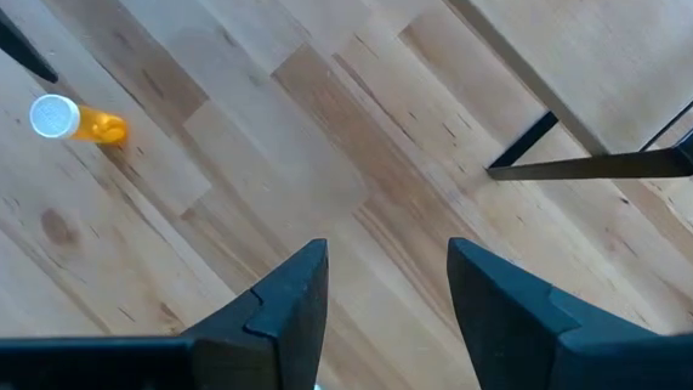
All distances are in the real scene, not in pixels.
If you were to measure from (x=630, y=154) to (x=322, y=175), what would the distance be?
20.1 centimetres

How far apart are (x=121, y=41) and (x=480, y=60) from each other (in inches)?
10.71

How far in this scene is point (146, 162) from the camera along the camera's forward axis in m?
0.299

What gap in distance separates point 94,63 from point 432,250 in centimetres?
29.3

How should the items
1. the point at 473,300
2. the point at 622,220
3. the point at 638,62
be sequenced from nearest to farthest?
1. the point at 473,300
2. the point at 638,62
3. the point at 622,220

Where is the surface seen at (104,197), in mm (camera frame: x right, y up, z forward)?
(-182, -2, 301)

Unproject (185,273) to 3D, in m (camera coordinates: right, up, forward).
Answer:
(-0.121, -0.059, 0.300)

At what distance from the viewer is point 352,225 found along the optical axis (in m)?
0.297

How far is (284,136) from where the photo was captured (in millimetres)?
297

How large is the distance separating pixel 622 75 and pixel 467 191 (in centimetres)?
15.6

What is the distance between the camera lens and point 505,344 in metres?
0.075

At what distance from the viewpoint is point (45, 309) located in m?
0.303

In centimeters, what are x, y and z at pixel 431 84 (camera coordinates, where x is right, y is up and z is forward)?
(6.4, 8.3, 29.5)

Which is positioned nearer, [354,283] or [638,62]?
[638,62]

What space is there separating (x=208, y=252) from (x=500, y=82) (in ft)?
0.839

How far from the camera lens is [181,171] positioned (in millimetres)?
299

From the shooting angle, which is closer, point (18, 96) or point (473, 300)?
point (473, 300)

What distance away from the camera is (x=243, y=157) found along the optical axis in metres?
0.298

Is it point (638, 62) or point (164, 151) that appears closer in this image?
point (638, 62)

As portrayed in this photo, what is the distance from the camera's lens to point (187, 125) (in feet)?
0.978

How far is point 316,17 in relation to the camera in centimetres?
29.4

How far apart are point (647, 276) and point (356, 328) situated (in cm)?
22.8

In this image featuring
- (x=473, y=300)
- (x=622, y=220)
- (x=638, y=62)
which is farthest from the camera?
(x=622, y=220)
